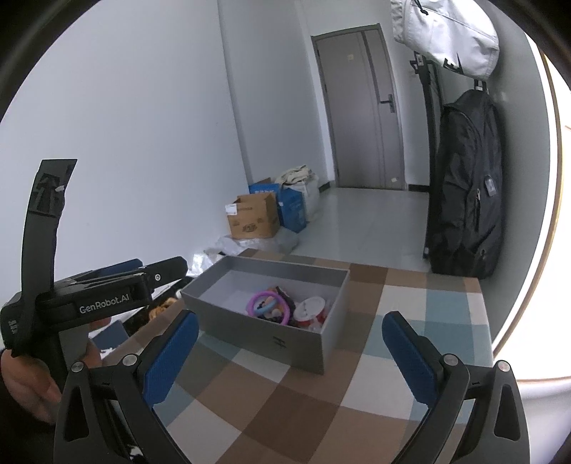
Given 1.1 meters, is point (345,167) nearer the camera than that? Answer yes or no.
no
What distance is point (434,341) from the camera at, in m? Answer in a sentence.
In this image, the depth of point (434,341) is roughly 0.184 meters.
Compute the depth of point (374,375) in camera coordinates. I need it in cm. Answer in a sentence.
The depth of point (374,375) is 17.2 centimeters.
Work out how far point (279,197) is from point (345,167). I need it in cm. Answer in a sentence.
Between point (279,197) and point (345,167), the distance is 142.9 centimeters.
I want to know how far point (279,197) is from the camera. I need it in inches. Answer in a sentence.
Point (279,197) appears at a camera distance of 52.5 inches.
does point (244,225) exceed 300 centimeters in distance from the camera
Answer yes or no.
no
